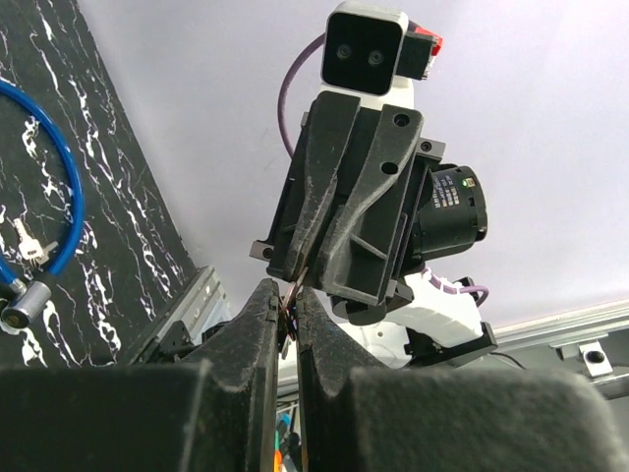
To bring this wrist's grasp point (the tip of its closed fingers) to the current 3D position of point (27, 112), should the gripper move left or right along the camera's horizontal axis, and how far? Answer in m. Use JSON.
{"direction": "left", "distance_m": 0.313}

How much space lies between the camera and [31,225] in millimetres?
418

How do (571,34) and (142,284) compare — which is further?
(571,34)

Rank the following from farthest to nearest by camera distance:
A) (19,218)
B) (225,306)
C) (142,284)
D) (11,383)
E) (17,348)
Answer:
(225,306) → (142,284) → (19,218) → (17,348) → (11,383)

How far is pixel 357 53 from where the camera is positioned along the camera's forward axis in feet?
0.788

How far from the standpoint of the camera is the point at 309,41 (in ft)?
2.185

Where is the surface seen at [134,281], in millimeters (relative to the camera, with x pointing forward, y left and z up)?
(566, 246, -62)

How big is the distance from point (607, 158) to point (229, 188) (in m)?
0.630

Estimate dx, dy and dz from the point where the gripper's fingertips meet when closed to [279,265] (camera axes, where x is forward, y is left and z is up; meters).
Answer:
(0.048, 0.007, 0.005)

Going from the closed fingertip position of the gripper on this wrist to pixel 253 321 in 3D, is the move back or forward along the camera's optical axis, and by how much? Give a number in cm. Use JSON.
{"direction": "back", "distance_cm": 4.7}

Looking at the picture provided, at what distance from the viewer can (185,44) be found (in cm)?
67.7

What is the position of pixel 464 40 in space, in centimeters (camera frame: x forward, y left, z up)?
(65.7, -22.7, 29.7)

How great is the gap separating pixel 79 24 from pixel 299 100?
13.78 inches

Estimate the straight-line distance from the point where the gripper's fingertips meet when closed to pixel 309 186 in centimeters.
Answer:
5.2

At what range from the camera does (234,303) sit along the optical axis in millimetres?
845

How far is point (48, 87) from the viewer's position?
0.506 m

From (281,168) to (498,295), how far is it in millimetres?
465

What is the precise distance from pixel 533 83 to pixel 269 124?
0.418 metres

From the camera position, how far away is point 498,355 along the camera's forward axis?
0.815 meters

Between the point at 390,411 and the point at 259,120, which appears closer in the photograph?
the point at 390,411

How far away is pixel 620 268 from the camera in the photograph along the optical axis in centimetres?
76.9

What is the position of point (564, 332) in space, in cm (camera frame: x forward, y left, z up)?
(79.9, -46.1, -17.9)

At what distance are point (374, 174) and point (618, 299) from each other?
808 mm

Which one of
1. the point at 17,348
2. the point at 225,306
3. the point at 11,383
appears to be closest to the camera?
the point at 11,383

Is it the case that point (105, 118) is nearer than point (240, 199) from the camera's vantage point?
Yes

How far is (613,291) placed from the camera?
0.784m

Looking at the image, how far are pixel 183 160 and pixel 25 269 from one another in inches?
15.37
